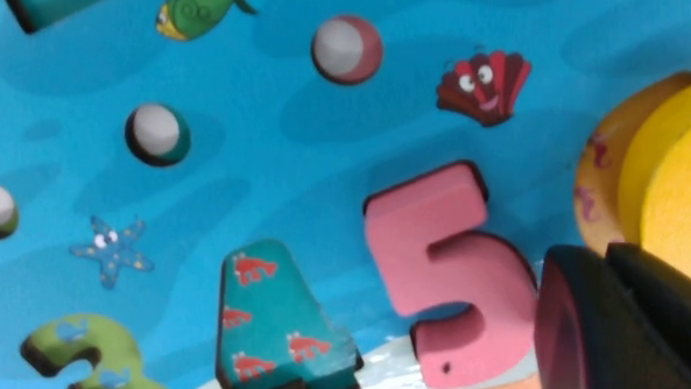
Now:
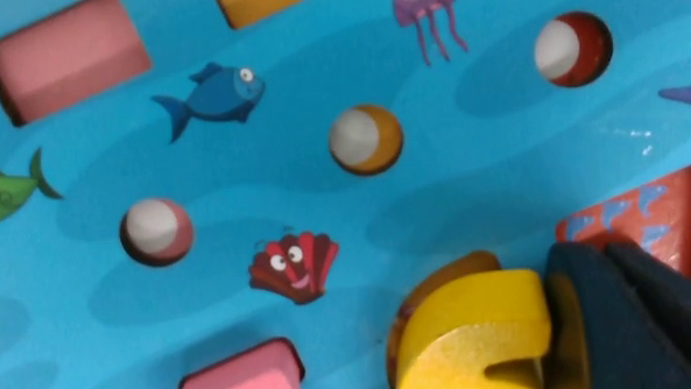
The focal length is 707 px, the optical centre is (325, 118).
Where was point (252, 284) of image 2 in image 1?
[439, 105]
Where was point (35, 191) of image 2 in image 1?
[232, 6]
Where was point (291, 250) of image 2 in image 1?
[481, 70]
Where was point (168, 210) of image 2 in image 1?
[356, 30]
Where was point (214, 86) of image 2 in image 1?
out of view
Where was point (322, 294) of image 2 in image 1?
[510, 116]
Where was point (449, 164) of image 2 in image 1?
out of view
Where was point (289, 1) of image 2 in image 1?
out of view
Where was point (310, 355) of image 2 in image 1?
[495, 179]
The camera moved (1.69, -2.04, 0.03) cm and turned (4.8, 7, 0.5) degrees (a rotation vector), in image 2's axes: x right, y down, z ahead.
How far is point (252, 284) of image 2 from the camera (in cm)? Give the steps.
Match in image 1: (439, 105)
Lens distortion: small
Without the rotation = (439, 105) rotated by (-4.8, -7, -0.5) degrees = (352, 164)
Shift in y = 164 − 284 = -120 px
Pixels from centre = 164 − 118 = 46 px
Depth = (focal length × move down − pixels from centre × move ahead) ÷ shift = (707 × (-2.04) − 46 × 0.03) ÷ (-120) = (-1442.28 − 1.38) ÷ (-120) = -1443.66 ÷ (-120) = 12.0 cm
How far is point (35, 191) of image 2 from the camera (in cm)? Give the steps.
Match in image 1: (232, 6)
Lens distortion: small
Without the rotation = (232, 6) rotated by (-4.8, -7, -0.5) degrees = (143, 65)
Shift in y = 65 − 191 = -126 px
Pixels from centre = 65 − 118 = -53 px
Depth = (focal length × move down − pixels from centre × move ahead) ÷ shift = (707 × (-2.04) − (-53) × 0.03) ÷ (-126) = (-1442.28 − (-1.59)) ÷ (-126) = -1440.69 ÷ (-126) = 11.4 cm
